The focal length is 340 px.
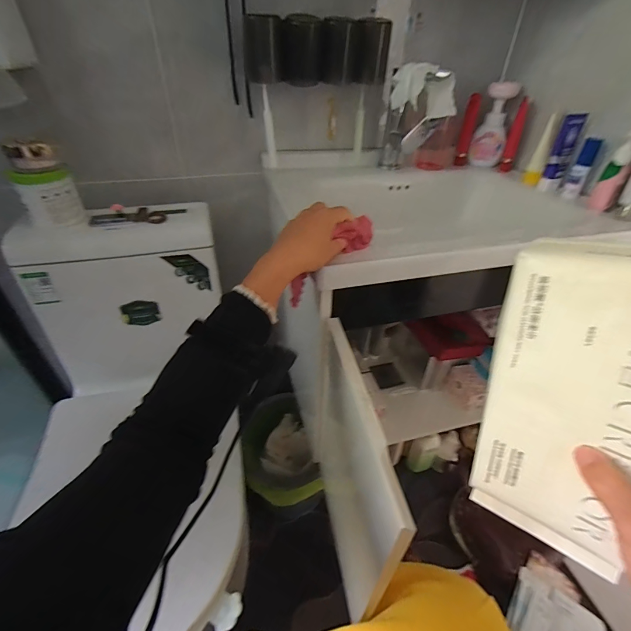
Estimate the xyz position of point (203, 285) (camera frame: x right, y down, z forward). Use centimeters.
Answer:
(-24.1, -6.3, 72.9)

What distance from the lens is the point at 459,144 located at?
854 millimetres

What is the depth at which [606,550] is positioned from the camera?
9.04 inches

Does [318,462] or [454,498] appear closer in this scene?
[318,462]

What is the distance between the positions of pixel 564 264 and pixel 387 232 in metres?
0.65

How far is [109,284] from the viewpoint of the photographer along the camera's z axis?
2.217 feet

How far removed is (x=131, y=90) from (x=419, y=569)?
3.313 feet

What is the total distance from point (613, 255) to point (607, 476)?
0.13 m

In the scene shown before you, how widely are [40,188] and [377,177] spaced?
0.67 m

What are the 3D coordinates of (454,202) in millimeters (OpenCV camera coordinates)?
(333, -271, 815)

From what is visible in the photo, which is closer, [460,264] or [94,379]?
[460,264]

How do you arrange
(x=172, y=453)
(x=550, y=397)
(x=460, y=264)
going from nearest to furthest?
(x=550, y=397), (x=172, y=453), (x=460, y=264)

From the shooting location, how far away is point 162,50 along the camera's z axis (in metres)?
0.65

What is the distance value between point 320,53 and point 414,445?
3.335ft

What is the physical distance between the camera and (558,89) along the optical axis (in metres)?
0.72

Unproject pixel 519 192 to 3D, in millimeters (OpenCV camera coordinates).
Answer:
(452, -273, 756)

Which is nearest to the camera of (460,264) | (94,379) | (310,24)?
(460,264)

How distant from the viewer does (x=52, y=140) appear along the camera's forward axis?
57.2 cm

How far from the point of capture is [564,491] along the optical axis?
0.24 m

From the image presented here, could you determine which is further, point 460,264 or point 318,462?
point 318,462

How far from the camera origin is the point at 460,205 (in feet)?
2.68

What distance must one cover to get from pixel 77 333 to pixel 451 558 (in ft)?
3.40

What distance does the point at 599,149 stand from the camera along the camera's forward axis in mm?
644
